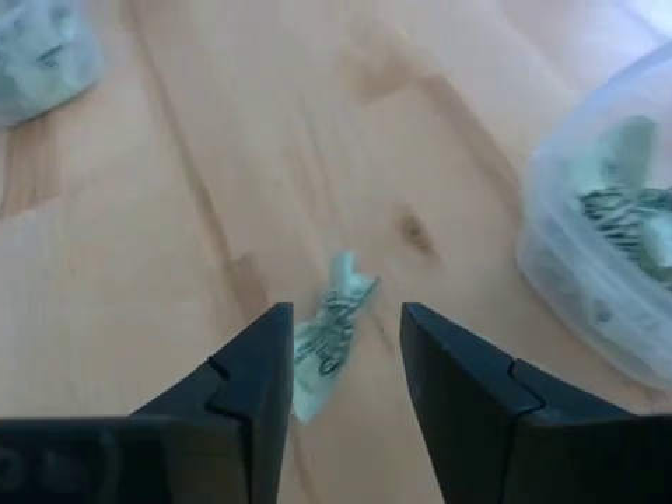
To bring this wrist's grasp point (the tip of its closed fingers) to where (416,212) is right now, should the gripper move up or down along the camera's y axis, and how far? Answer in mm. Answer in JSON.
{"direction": "up", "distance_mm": 33}

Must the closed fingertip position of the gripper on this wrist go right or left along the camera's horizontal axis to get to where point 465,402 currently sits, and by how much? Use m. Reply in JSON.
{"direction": "right", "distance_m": 0.017}

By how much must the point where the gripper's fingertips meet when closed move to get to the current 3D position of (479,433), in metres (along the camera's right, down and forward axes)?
(0.018, 0.011, -0.037)

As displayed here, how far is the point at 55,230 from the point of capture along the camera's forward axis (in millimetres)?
188

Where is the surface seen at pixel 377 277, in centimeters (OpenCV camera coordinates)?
(1.5, 0.9, 16.7)

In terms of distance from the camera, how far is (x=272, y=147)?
0.197m

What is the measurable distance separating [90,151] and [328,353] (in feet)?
0.483

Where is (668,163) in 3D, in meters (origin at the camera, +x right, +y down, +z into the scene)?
(0.090, -0.024, 0.128)

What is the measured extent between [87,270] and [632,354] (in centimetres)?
19.3

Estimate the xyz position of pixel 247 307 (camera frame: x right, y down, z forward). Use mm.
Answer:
(-33, 20, 166)

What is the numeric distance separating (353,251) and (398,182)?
35 mm

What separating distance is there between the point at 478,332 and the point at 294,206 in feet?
0.273

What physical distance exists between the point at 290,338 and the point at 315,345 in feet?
0.196

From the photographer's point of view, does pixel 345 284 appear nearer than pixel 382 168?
Yes

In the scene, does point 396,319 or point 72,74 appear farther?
point 72,74

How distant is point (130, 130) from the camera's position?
208mm

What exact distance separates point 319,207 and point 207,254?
0.048m

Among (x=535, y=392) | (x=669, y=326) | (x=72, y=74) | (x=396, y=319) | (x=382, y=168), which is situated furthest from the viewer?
(x=72, y=74)

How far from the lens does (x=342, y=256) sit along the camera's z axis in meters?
0.169

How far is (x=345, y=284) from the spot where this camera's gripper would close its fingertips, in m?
0.052

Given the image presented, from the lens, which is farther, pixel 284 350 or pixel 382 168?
pixel 382 168

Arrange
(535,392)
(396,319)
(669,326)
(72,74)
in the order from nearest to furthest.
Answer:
(535,392) < (669,326) < (396,319) < (72,74)

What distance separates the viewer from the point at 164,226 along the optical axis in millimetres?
184

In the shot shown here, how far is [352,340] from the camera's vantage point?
156 millimetres

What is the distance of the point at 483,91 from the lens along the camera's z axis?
0.200 metres

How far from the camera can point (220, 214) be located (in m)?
0.184

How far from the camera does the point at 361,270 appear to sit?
16.9 cm
